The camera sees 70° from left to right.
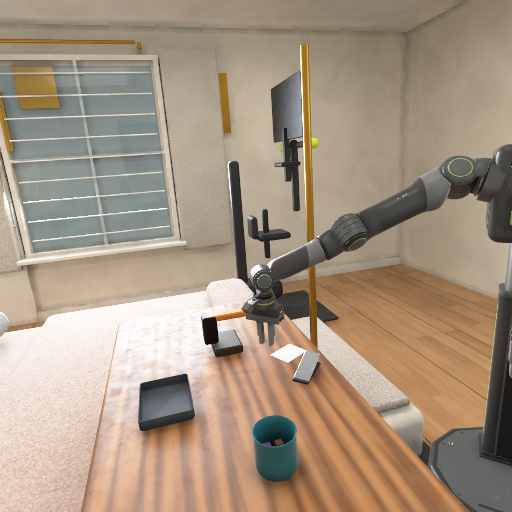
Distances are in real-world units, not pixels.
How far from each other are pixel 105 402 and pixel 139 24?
3.49m

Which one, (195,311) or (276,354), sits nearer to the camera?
(276,354)

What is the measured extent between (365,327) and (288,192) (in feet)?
5.89

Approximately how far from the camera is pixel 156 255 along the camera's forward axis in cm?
390.3

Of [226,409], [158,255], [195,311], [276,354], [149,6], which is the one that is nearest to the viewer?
[226,409]

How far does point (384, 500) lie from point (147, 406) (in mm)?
630

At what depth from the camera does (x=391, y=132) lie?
4.33 m

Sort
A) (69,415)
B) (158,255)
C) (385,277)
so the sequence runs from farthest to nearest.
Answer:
(385,277), (158,255), (69,415)

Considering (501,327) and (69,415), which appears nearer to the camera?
(501,327)

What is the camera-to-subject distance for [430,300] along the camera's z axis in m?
3.52

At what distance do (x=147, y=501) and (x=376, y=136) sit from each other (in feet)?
14.29

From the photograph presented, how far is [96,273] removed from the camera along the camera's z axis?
148.68 inches

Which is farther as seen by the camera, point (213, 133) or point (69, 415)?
point (213, 133)

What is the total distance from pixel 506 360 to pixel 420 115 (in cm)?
354.3

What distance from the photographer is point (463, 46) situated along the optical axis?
3.42 metres

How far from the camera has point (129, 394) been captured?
1071 millimetres

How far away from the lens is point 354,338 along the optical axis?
290.0cm

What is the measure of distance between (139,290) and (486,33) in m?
4.08

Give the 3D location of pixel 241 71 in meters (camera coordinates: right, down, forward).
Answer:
(-0.148, -1.881, 3.720)

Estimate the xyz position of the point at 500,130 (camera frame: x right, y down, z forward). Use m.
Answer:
(2.131, -1.094, 3.180)

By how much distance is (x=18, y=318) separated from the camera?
3.60m

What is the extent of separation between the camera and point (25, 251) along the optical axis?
350.0cm

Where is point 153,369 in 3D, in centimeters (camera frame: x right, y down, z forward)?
(-33.6, 37.2, 119.5)
